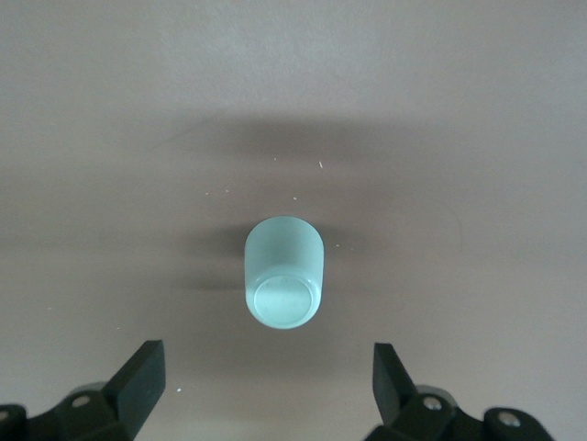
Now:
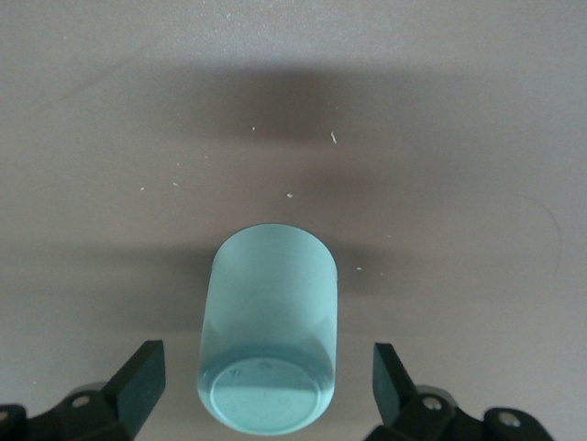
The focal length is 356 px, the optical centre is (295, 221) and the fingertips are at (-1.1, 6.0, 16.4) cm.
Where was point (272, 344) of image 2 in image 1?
[288, 268]
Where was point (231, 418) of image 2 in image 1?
[264, 315]
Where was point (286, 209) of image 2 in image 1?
[292, 206]
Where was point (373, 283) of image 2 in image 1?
[346, 255]
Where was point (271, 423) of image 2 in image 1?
[286, 318]
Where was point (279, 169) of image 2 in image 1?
[289, 182]
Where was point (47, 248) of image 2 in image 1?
[144, 230]
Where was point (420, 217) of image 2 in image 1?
[375, 213]
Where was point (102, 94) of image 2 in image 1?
[191, 138]
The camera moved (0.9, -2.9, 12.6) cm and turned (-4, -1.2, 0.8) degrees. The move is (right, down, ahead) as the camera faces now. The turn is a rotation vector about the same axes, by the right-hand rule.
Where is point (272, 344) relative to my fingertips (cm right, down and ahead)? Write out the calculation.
Same point in image 1: (288, 268)
Lens distortion: small
With the camera's turn undone = (288, 268) rotated by (4, 1.2, -0.8) degrees = (296, 243)
Shift in y = 243 − 344 = -101 px
Pixels from centre = 243 − 221 = 22 px
Depth = (focal length × move down − pixels from centre × move ahead) ÷ shift = (356 × (-2.9) − 22 × 12.6) ÷ (-101) = (-1032.4 − 277.2) ÷ (-101) = -1309.6 ÷ (-101) = 13.0 cm
Right of the camera = (x − centre x) × depth ÷ focal length = (272 − 295) × 13.0 ÷ 356 = -0.8 cm
Down from the camera = (y − centre y) × depth ÷ focal length = (344 − 221) × 13.0 ÷ 356 = 4.5 cm
Offset = (right, down, depth) − fingertips = (-0.8, 4.5, 13.0) − (-1.1, 6.0, 16.4) = (0.3, -1.5, -3.4) cm
Between the fingers? no
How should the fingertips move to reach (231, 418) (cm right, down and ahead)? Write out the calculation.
Same point in image 1: (264, 315)
Lens distortion: small
With the camera's turn undone = (264, 315) rotated by (4, 1.2, -0.8) degrees = (273, 289)
Shift in y = 289 − 418 = -129 px
Pixels from centre = 289 − 221 = 68 px
Depth = (focal length × move down − pixels from centre × move ahead) ÷ shift = (356 × (-2.9) − 68 × 12.6) ÷ (-129) = (-1032.4 − 856.8) ÷ (-129) = -1889.2 ÷ (-129) = 14.6 cm
Right of the camera = (x − centre x) × depth ÷ focal length = (231 − 295) × 14.6 ÷ 356 = -2.6 cm
Down from the camera = (y − centre y) × depth ÷ focal length = (418 − 221) × 14.6 ÷ 356 = 8.1 cm
Offset = (right, down, depth) − fingertips = (-2.6, 8.1, 14.6) − (-1.1, 6.0, 16.4) = (-1.5, 2.1, -1.8) cm
Between the fingers? no
